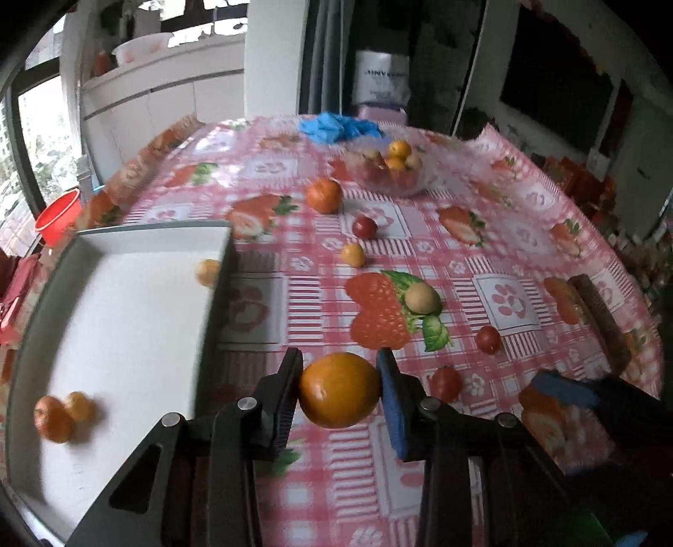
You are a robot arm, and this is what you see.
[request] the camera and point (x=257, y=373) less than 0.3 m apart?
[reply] Yes.
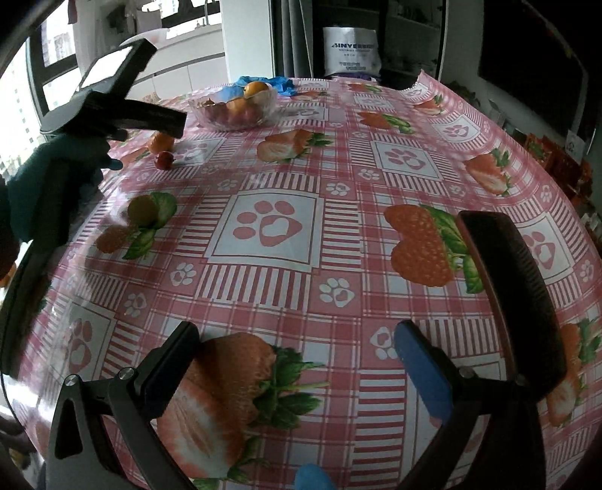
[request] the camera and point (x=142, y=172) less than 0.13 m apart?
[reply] No.
